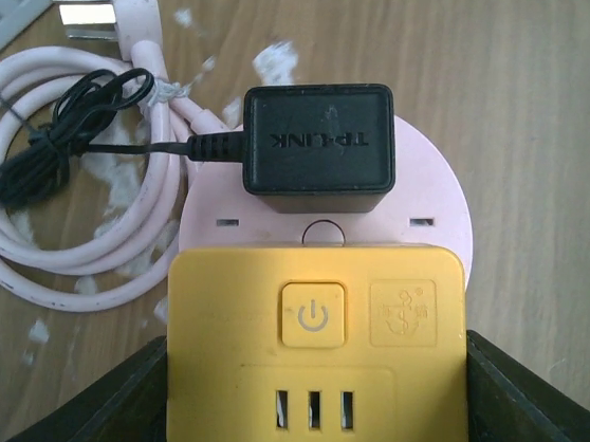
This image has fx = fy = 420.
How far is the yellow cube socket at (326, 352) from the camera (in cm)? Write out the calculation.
True span ≈ 5.7 cm
Endpoints: (168, 352), (465, 352)
Apparent span = 465 − 168 = 297 px
Distance from the camera = focal length × true span / apparent span = 420 × 5.7 / 297 = 8.1 cm
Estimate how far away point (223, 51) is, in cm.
17.9
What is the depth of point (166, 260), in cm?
17.0
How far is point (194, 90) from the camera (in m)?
0.18
